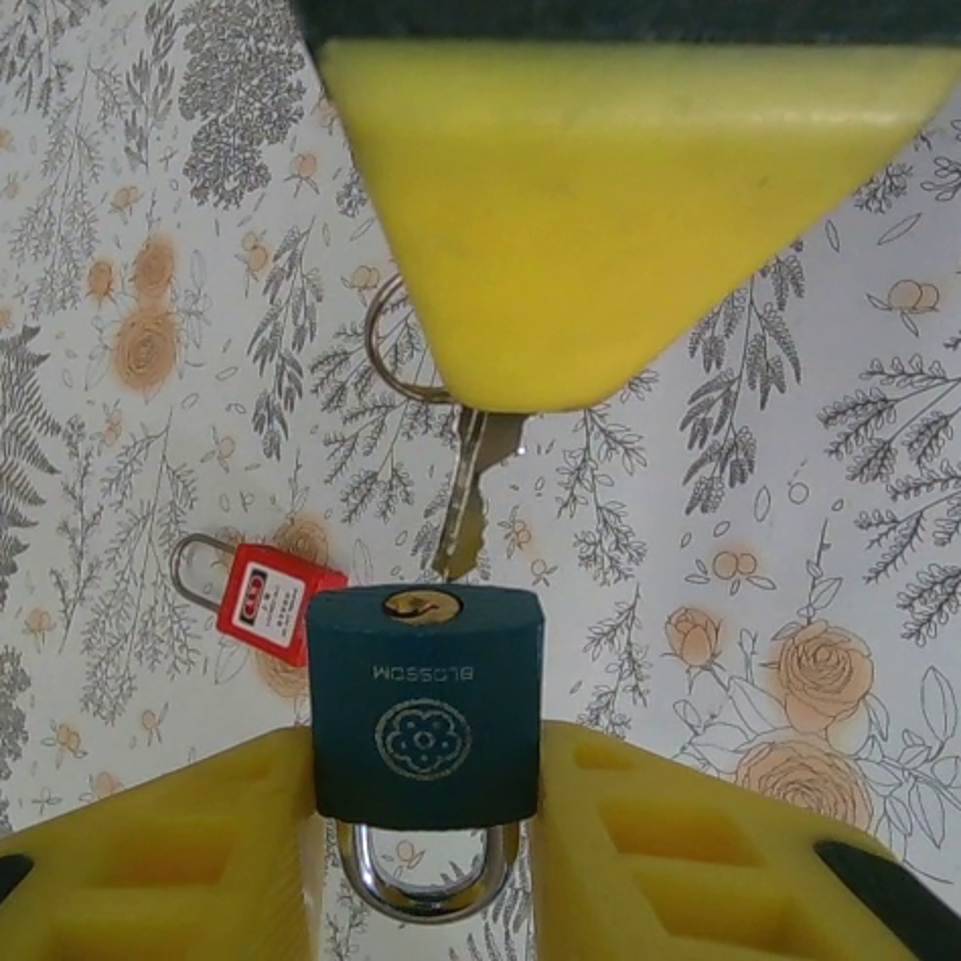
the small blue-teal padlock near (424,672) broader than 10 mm yes
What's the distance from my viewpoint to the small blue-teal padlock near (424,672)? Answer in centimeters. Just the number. 7.9
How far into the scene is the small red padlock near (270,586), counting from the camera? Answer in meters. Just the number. 0.319
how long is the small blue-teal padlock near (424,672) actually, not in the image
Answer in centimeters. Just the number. 3.9
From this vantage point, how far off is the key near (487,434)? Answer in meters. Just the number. 0.076
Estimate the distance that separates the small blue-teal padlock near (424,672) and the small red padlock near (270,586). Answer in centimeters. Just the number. 24.8
